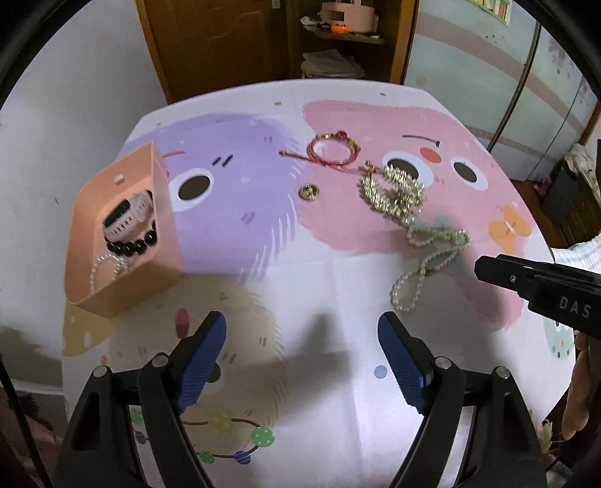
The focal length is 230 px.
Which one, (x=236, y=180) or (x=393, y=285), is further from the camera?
(x=236, y=180)

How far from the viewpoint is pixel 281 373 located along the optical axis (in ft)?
0.499

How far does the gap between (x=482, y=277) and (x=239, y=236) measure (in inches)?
8.14

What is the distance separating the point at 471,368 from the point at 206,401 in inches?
8.68

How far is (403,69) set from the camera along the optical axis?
641 millimetres

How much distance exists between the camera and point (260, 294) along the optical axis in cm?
18.0

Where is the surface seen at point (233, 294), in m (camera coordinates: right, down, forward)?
(-0.053, 0.032, 0.180)

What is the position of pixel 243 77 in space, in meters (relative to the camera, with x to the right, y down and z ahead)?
(-0.360, -1.154, 1.147)

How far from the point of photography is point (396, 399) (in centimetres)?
13.8

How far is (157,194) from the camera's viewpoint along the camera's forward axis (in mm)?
183

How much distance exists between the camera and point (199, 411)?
0.445ft

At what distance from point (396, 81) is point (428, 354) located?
103.1 cm

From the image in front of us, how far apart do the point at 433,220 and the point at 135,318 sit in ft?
1.016

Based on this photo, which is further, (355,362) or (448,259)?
(448,259)

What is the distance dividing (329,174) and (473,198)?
0.191 metres

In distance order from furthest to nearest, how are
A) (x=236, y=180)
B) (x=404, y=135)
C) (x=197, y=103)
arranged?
(x=197, y=103)
(x=404, y=135)
(x=236, y=180)

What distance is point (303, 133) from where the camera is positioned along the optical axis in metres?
0.279

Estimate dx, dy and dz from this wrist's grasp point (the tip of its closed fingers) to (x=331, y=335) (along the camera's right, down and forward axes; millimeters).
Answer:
(25, 25, 34)

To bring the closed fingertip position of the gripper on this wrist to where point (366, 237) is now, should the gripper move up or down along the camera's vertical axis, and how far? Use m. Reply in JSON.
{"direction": "up", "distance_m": 0.051}

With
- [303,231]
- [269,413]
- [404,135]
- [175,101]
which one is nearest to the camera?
[269,413]

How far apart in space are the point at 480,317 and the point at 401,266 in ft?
0.320

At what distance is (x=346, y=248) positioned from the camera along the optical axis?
19.7cm

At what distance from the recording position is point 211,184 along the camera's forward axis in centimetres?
23.8

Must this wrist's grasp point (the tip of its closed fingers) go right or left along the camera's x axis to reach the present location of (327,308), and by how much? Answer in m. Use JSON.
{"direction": "right", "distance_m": 0.022}

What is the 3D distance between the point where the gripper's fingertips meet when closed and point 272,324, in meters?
0.047

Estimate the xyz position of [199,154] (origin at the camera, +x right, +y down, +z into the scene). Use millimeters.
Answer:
(-133, -135, 268)
